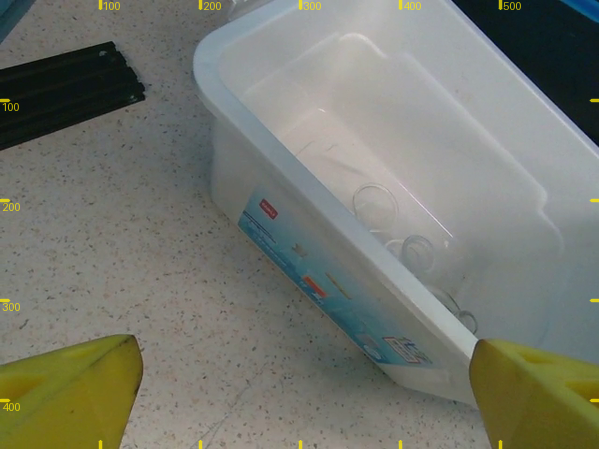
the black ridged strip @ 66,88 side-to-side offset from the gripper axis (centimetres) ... left 22
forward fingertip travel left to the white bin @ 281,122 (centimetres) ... 33
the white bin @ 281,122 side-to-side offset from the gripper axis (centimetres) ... left 3
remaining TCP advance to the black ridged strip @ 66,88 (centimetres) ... 28
